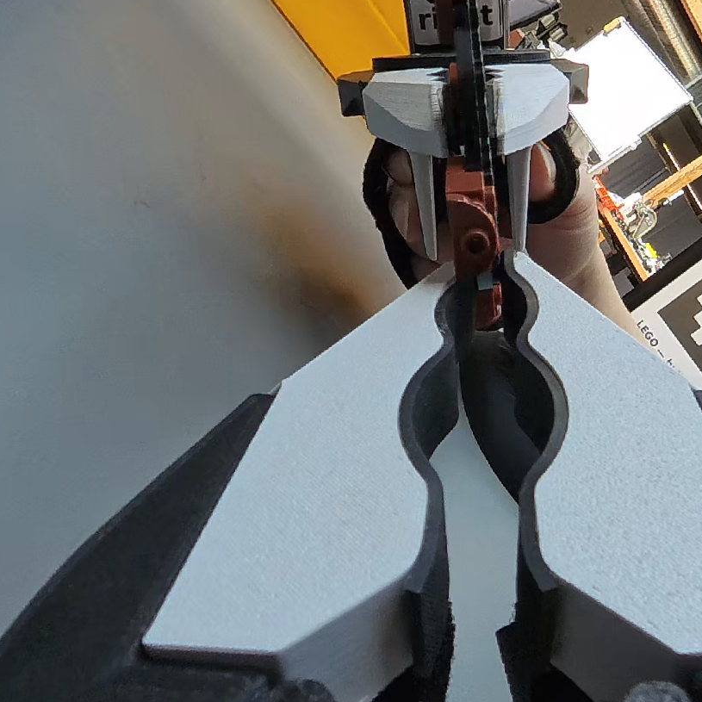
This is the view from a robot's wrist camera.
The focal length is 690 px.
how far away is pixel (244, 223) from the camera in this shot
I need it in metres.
0.261 m
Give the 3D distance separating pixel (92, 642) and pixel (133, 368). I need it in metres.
0.110 m
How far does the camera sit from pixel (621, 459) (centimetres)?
8.0 cm
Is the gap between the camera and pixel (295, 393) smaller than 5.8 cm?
nope
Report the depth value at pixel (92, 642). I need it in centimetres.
7.3 cm
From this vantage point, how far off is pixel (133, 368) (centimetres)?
17.7 cm
